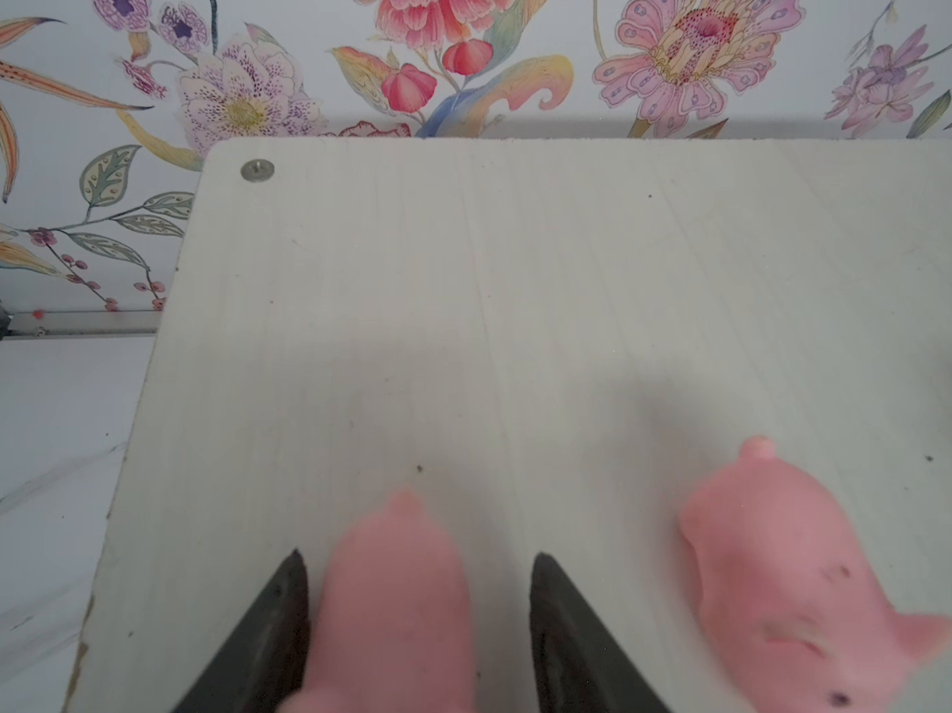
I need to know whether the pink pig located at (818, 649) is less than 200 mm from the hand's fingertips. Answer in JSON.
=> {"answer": true}
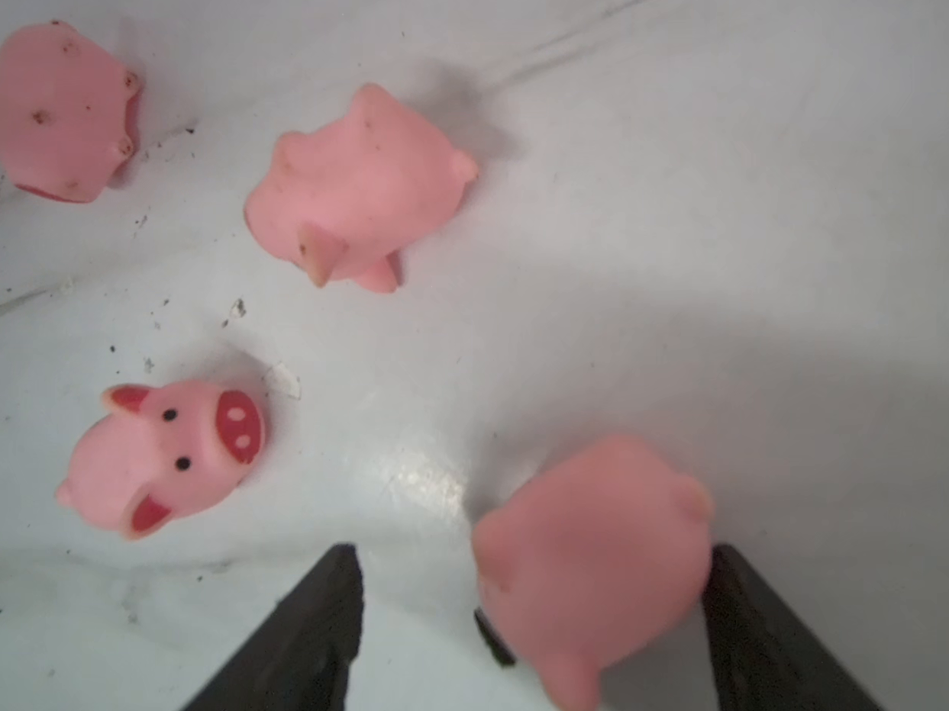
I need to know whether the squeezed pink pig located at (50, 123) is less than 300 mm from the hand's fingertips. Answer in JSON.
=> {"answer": true}
